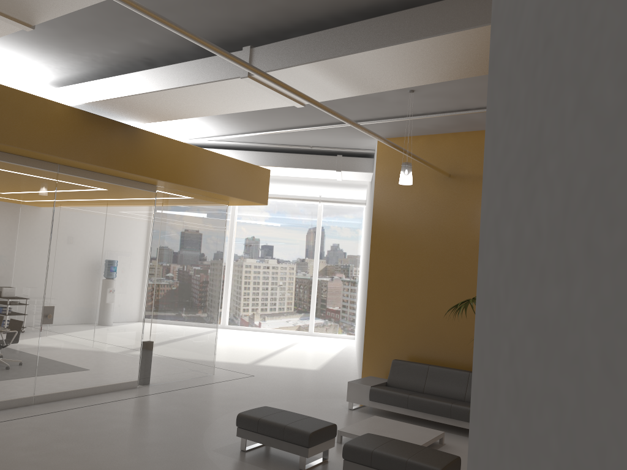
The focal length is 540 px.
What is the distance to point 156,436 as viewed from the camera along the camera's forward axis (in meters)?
6.37

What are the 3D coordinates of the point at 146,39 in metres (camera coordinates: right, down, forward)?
(-1.86, -2.18, 6.05)

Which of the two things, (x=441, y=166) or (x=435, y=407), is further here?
(x=441, y=166)

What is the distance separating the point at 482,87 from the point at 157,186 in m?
5.26

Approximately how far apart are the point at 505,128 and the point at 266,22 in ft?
15.2

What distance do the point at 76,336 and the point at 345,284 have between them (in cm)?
1069

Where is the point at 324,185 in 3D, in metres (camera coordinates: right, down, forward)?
(0.32, -1.39, 15.17)

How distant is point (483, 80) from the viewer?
652 centimetres

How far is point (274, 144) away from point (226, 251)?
7.87m

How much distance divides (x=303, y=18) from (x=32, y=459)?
510cm

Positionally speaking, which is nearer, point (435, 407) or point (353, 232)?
point (435, 407)

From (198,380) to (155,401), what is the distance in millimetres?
1622

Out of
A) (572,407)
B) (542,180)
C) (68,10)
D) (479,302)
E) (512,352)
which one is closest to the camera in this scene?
(572,407)

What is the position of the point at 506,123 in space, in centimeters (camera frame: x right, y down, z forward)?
(46, -26, 128)

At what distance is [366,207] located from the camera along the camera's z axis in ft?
47.2

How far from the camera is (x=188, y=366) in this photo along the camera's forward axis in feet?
31.6

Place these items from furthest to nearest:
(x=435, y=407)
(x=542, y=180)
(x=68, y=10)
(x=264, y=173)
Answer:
(x=264, y=173), (x=435, y=407), (x=68, y=10), (x=542, y=180)

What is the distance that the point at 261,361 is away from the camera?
12038 mm

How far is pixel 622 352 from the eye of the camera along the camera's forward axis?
26.6 inches

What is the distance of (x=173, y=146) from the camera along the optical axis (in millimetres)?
8579

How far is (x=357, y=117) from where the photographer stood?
8.46 metres

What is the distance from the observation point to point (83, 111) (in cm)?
727

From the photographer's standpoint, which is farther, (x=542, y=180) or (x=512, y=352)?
(x=512, y=352)
